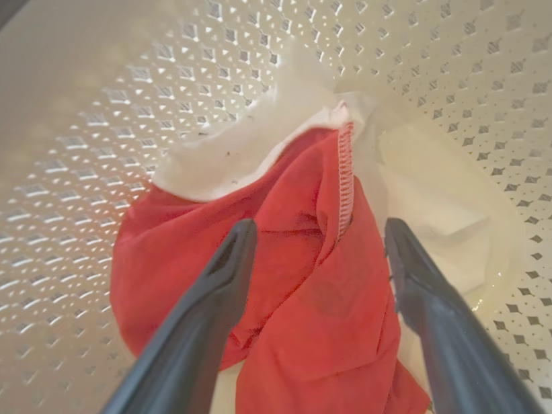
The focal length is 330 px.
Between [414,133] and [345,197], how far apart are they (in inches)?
2.85

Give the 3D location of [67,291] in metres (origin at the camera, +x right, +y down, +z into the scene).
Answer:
(-0.110, 0.045, 0.196)

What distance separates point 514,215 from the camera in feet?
0.513

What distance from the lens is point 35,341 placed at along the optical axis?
0.190 metres

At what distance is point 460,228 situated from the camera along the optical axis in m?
0.172

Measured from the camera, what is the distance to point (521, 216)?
0.499 ft

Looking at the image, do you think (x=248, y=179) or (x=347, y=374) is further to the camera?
(x=248, y=179)

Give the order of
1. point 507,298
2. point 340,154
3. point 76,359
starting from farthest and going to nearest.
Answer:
point 76,359 → point 507,298 → point 340,154

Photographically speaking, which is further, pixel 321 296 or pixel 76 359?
pixel 76 359

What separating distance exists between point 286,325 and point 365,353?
37mm

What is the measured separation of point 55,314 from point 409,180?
207 mm

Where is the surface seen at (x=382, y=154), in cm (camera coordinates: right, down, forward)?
(6.2, -3.1, 18.6)

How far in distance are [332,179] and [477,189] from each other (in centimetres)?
9.0

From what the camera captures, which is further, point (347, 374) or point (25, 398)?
point (25, 398)

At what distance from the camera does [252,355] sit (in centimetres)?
16.1

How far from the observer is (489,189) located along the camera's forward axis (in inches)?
6.43

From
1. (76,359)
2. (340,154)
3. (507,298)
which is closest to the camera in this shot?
(340,154)

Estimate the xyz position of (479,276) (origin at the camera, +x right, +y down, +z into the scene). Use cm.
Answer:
(11.6, 4.1, 17.6)

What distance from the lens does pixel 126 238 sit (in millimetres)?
192

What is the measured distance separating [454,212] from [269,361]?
0.123 metres

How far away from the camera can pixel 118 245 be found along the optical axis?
195 millimetres

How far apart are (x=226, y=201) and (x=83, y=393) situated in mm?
136

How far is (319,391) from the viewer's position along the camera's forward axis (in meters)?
0.149
